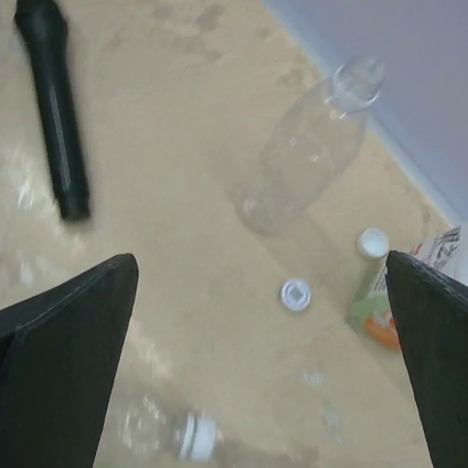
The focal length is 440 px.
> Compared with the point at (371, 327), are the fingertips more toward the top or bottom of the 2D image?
Top.
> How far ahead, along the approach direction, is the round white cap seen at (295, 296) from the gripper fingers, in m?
0.117 m.
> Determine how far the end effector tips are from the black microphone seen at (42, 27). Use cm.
37.6 cm.
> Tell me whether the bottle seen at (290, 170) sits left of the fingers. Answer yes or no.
No.
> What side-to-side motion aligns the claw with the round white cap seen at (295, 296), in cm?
Right: 3.1 cm.
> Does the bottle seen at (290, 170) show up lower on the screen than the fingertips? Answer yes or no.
No.
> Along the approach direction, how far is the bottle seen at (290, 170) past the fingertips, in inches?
7.4 in.
